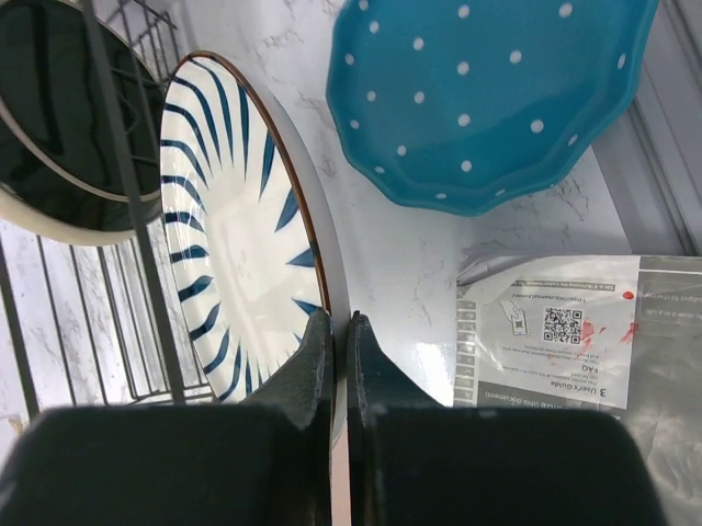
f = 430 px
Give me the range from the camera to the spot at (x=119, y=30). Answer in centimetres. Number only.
46.6
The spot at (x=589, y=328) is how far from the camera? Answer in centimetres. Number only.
24.3
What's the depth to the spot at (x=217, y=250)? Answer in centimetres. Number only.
24.5
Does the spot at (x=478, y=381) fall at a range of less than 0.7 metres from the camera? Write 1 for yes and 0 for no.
1
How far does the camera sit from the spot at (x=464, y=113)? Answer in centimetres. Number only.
27.7
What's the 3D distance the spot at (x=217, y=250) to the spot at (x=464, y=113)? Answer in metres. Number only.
0.178
